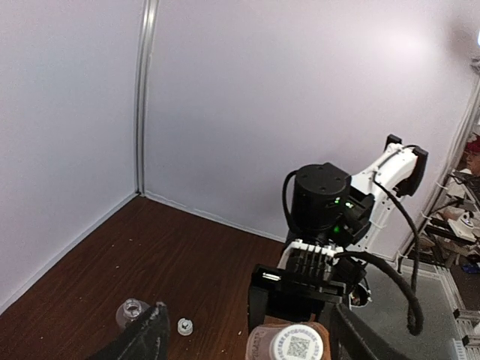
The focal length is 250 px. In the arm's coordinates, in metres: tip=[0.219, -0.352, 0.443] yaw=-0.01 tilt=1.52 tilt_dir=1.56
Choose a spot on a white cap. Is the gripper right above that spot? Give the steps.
White cap: pixel (297, 343)
Spot straight below the gripper: below the picture
Offset right in the picture: about 0.032 m
Offset up in the picture: about 0.007 m
Picture right, in the arm's axes = (cos(yaw), sin(yaw)) = (cos(-0.01), sin(-0.01)) = (1.000, -0.010)
Picture up, in the arm's axes = (-sin(yaw), cos(yaw)) = (0.010, 1.000)
Move = offset right * picture right + offset up * picture up = 0.032 * (1.000, -0.010) + 0.007 * (0.010, 1.000) = (0.032, 0.007) m
Goal = tip + move = (0.219, -0.352) + (0.032, 0.007) = (0.251, -0.345) m
Distance to move = sqrt(0.032^2 + 0.007^2) = 0.033 m
Lined up (within 0.02 m)? 0.033 >= 0.02, so no
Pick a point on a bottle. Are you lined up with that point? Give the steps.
Bottle: pixel (129, 311)
Spot straight below the gripper: below the picture
Offset right in the picture: about -0.150 m
Offset up in the picture: about 0.148 m
Picture right, in the arm's axes = (cos(yaw), sin(yaw)) = (cos(-0.01), sin(-0.01)) = (1.000, -0.010)
Picture up, in the arm's axes = (-sin(yaw), cos(yaw)) = (0.010, 1.000)
Move = offset right * picture right + offset up * picture up = -0.150 * (1.000, -0.010) + 0.148 * (0.010, 1.000) = (-0.149, 0.149) m
Goal = tip + move = (0.219, -0.352) + (-0.149, 0.149) = (0.070, -0.203) m
Distance to move = sqrt((-0.149)^2 + 0.149^2) = 0.211 m
Lined up (within 0.02 m)? 0.211 >= 0.02, so no
